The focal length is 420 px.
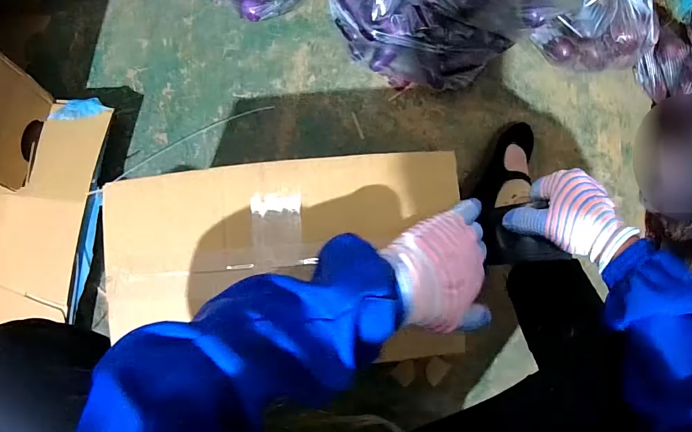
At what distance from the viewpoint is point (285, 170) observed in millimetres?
385

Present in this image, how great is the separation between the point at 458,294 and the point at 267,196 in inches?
7.44

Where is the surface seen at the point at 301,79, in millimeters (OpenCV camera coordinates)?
(-75, -242, 716)

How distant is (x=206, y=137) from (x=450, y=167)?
47.0cm

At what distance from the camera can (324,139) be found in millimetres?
710

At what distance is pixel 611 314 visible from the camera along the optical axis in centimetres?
30.2

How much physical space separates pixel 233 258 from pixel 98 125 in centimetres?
41.5

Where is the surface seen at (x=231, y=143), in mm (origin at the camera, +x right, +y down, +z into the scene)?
(-195, -127, 705)

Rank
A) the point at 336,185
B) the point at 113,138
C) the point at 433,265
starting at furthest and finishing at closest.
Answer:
the point at 113,138 → the point at 336,185 → the point at 433,265

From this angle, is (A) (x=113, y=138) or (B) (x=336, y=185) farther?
(A) (x=113, y=138)

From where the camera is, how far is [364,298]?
0.841 feet

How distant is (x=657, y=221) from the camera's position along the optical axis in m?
0.706

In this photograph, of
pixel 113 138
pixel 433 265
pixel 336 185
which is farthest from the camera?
pixel 113 138

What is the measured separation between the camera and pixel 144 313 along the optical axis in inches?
14.25

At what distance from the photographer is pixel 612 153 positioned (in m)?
0.736

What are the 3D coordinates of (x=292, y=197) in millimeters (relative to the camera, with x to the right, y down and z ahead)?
(-48, -17, 381)

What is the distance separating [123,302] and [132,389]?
19.6 cm

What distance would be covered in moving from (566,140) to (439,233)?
1.764 ft

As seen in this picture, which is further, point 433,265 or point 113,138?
point 113,138

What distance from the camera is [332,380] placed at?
0.827 feet

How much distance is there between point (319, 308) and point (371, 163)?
16.7 cm

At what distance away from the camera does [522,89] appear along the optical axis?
73.8cm

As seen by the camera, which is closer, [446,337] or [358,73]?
[446,337]
